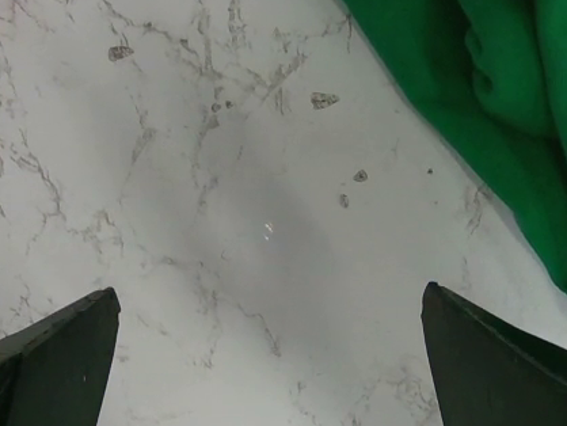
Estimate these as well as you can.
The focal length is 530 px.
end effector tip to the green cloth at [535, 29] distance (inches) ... 4.5
